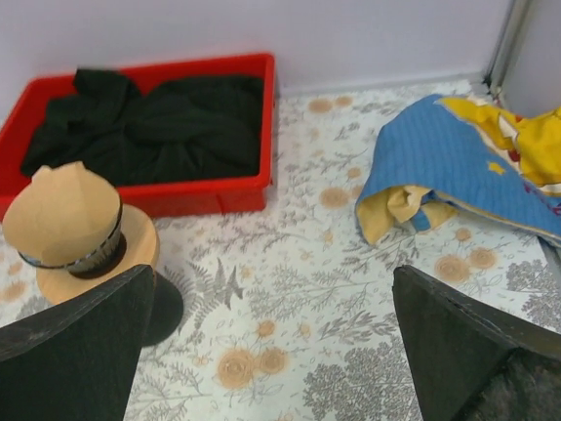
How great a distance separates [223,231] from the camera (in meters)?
0.582

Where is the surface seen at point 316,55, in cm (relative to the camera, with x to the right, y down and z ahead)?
(6.0, -26.0, 71.6)

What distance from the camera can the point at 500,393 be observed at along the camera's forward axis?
0.079 metres

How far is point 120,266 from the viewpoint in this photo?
0.391 meters

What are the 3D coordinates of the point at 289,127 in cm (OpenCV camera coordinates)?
(1.4, -13.5, 69.6)

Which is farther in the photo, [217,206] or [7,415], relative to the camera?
[217,206]

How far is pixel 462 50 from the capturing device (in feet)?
2.343

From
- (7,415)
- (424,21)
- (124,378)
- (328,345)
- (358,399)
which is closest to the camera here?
(7,415)

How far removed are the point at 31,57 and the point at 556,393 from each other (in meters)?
0.844

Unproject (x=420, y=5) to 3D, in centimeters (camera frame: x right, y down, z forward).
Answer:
(21.5, -31.3, 65.5)

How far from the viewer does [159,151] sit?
59.9 cm

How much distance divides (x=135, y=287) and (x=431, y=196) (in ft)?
1.509

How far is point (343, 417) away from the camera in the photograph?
42.0 centimetres

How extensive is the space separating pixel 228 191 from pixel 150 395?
25.1cm

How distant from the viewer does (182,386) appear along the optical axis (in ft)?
1.498

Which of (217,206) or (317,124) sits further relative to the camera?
(317,124)

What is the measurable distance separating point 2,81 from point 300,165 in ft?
1.831

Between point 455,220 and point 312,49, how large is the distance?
36.6cm

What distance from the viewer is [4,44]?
27.13 inches

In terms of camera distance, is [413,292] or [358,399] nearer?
[413,292]

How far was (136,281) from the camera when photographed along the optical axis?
13.1 cm

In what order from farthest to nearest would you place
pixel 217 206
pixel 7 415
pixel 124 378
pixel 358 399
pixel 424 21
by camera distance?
pixel 424 21
pixel 217 206
pixel 358 399
pixel 124 378
pixel 7 415

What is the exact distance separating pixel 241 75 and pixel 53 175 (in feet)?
1.372
